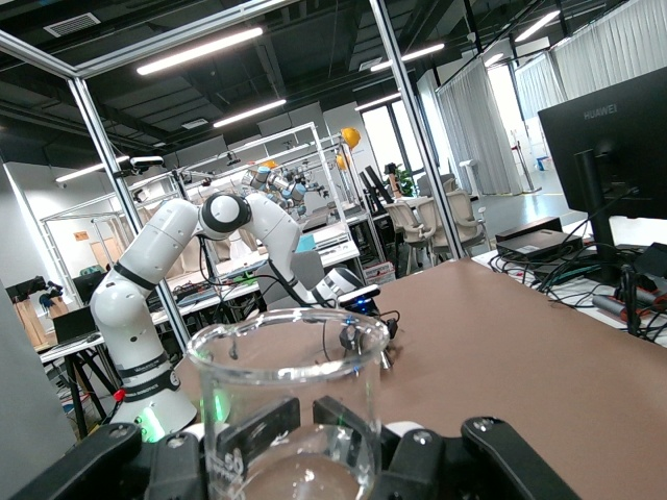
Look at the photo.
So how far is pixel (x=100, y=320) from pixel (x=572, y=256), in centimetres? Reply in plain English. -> The estimated distance from pixel (x=572, y=256) to pixel (x=100, y=320) is 122.5 centimetres.
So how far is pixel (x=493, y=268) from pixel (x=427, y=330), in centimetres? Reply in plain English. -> The estimated distance from pixel (x=427, y=330) to pixel (x=493, y=268) is 43.0 centimetres.
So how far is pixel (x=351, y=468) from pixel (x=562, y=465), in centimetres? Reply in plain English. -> The estimated distance from pixel (x=562, y=465) to pixel (x=351, y=468) is 56.7 centimetres.
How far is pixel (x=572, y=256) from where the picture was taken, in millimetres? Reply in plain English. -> Pixel (x=572, y=256) appears at a camera distance of 1151 millimetres.
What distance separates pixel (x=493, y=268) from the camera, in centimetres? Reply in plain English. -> Pixel (x=493, y=268) is at a depth of 134.7 centimetres.
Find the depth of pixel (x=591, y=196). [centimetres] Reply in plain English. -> The depth of pixel (x=591, y=196) is 97.4 centimetres.
